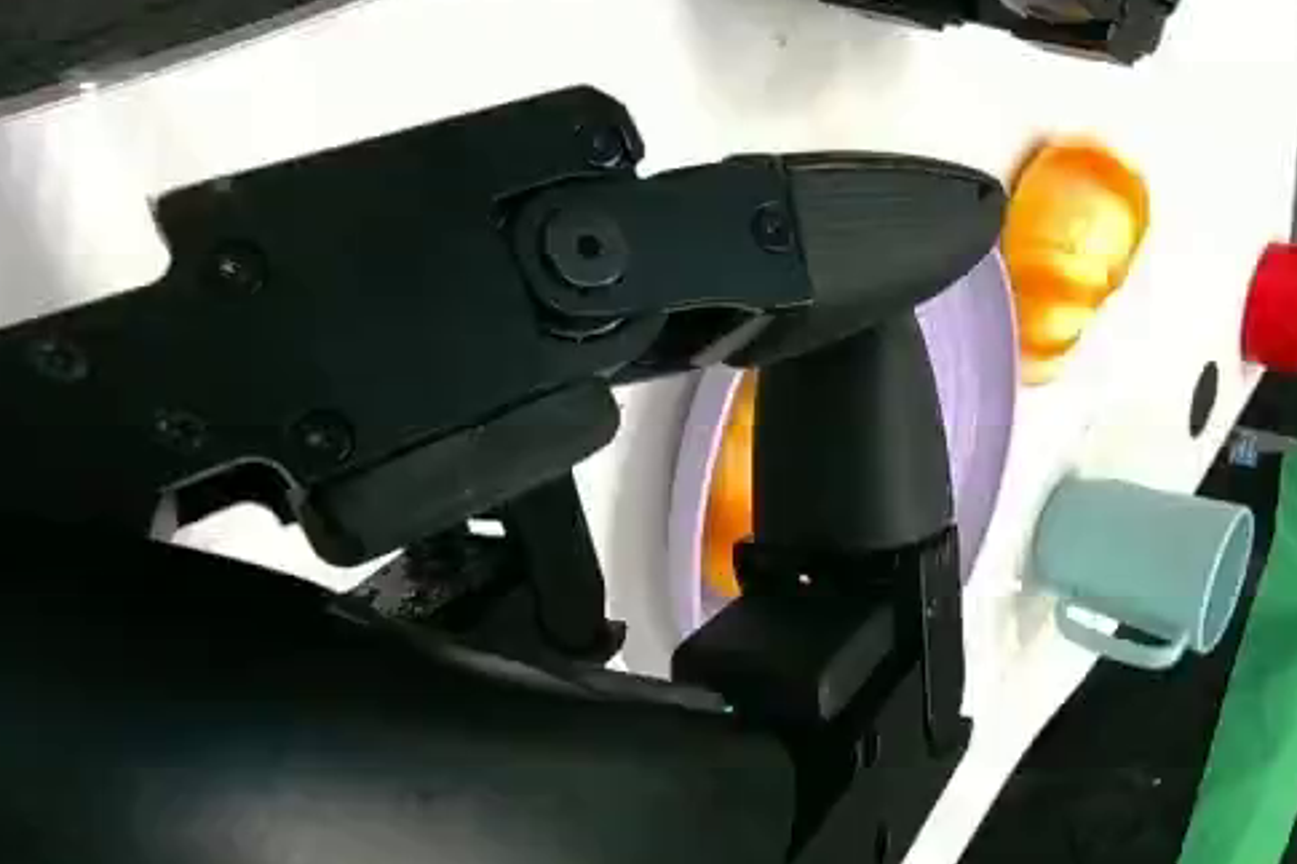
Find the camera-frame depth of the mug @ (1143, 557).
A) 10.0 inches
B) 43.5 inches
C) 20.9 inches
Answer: C
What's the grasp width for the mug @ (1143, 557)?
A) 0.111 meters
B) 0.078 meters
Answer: A
